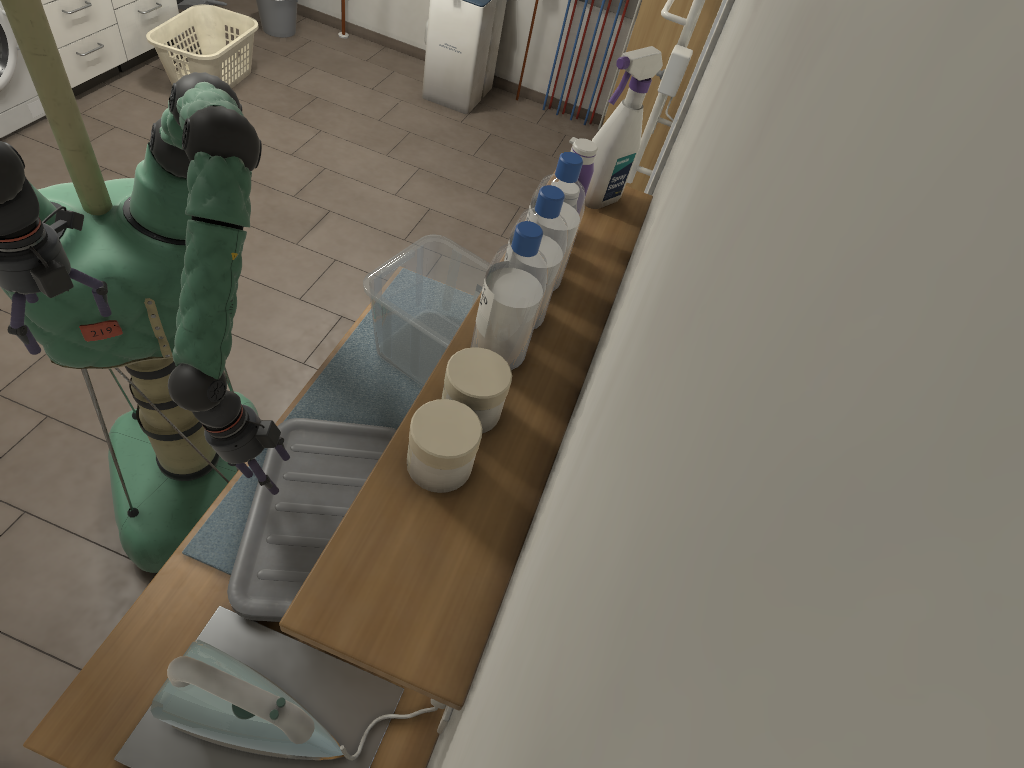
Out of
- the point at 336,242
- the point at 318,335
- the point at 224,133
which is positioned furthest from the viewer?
the point at 336,242

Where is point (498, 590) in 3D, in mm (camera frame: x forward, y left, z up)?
(685, 15, -226)

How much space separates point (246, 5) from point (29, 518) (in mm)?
3809

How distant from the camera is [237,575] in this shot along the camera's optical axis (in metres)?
1.057

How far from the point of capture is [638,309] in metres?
0.443

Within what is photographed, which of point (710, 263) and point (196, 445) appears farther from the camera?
point (196, 445)

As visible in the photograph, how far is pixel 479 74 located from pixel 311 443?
327.1 cm

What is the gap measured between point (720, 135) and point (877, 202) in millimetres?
301

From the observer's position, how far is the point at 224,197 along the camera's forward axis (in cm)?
85.1

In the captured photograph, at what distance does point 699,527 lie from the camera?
105 millimetres

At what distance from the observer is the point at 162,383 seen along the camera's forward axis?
156.6 centimetres

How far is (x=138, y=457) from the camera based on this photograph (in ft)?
6.187

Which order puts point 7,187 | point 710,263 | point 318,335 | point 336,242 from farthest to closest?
1. point 336,242
2. point 318,335
3. point 7,187
4. point 710,263

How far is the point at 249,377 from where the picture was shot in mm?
2380

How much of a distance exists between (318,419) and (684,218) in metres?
1.078

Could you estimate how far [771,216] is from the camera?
0.145 meters

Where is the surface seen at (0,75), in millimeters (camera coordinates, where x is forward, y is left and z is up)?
(2777, 2265, 1366)

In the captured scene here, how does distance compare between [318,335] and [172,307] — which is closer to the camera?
[172,307]

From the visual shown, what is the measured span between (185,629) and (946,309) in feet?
3.903

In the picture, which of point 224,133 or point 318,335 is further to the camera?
point 318,335

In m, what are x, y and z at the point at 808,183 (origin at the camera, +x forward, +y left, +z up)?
(0.124, -0.059, 0.040)

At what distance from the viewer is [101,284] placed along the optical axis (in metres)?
0.862

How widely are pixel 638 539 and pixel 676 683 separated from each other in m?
0.061
